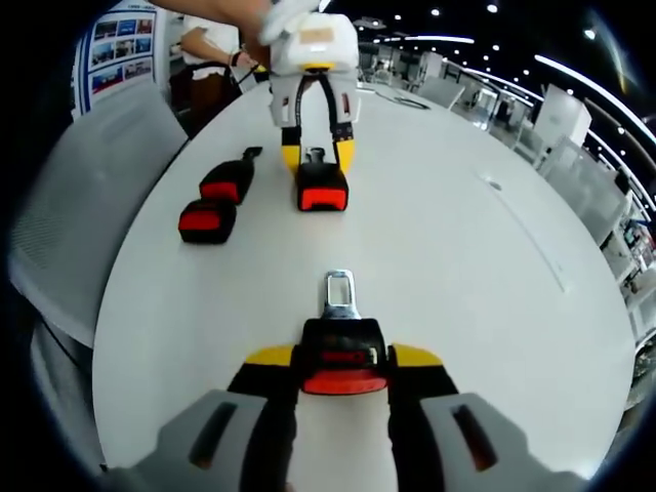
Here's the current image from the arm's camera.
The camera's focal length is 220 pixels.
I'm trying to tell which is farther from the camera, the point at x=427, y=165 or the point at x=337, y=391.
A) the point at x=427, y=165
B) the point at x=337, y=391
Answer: A
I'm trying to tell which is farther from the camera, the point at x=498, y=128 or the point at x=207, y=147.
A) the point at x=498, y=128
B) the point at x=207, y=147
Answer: A
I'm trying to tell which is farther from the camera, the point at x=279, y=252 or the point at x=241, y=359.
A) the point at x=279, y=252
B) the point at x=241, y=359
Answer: A
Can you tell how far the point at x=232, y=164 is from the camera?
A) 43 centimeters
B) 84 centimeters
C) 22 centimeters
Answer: C
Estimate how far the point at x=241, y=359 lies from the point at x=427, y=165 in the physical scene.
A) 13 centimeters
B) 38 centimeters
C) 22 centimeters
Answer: B
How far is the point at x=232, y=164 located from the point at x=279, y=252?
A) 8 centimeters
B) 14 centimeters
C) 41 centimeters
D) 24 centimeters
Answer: B
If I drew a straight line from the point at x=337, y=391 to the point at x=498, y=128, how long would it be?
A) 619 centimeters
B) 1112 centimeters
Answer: A
